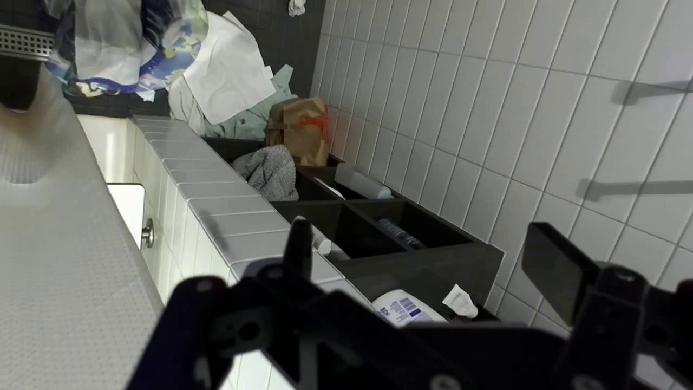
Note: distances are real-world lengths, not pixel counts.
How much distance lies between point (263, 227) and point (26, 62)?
2.835ft

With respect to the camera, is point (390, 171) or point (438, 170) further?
point (390, 171)

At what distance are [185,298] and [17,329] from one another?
342 mm

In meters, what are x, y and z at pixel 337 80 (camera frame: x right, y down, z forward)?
(-0.036, -0.400, 1.385)

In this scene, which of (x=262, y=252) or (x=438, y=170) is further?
(x=438, y=170)

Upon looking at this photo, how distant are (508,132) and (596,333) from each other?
0.841 meters

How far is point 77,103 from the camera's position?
3.679 feet

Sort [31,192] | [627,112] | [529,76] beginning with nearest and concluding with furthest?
[31,192] < [627,112] < [529,76]

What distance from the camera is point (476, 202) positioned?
920mm

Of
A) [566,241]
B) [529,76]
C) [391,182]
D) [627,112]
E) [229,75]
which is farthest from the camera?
[229,75]

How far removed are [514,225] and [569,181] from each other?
0.475 ft

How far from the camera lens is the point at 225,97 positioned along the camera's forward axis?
128.9 centimetres

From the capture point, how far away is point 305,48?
1.459 m

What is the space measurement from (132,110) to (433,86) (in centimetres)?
89.6

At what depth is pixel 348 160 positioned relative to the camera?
1.330 meters

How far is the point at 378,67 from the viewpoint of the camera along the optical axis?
1201mm

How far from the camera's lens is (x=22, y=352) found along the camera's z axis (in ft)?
1.032

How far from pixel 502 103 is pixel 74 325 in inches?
32.92

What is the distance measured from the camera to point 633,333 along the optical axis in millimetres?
85

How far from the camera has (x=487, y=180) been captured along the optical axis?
898 mm

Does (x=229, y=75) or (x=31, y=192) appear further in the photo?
(x=229, y=75)

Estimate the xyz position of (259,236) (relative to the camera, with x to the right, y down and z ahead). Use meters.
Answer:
(-0.143, 0.067, 0.645)

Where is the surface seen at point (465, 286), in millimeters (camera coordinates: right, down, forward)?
(243, 189, 818)
